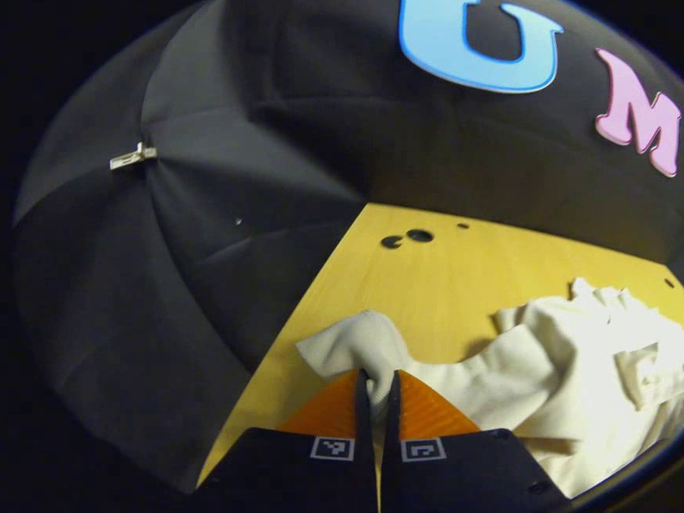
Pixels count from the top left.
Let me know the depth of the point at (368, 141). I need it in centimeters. approx. 45.3 cm
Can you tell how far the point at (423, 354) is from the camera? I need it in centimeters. approx. 24.5 cm
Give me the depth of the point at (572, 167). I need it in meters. approx. 0.315 m
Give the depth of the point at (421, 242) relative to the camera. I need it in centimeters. approx. 45.6 cm
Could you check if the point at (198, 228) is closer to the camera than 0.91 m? yes
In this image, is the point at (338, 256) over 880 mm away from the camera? no
